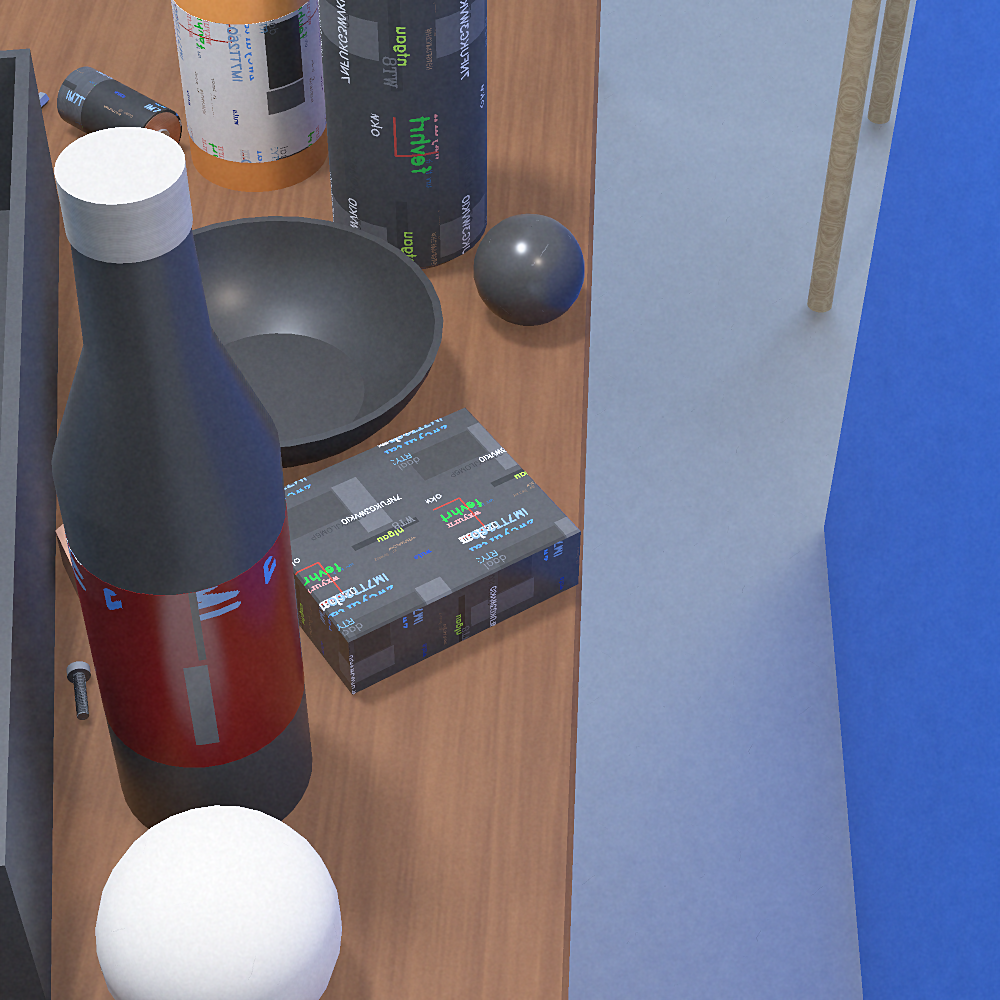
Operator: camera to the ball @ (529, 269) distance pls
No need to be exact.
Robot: Somewhere near 74 cm.
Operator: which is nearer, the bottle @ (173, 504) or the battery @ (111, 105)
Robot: That would be the bottle.
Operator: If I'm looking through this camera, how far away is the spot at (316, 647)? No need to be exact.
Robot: That's 66 cm.
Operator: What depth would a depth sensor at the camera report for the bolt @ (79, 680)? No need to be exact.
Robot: Looks like 64 cm.
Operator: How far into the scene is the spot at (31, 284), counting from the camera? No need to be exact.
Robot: Roughly 70 cm from the viewpoint.
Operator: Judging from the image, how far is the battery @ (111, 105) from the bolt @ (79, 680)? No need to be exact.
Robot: About 30 cm, straight-line.
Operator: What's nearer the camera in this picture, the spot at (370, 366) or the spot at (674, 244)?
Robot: Should be the spot at (370, 366).
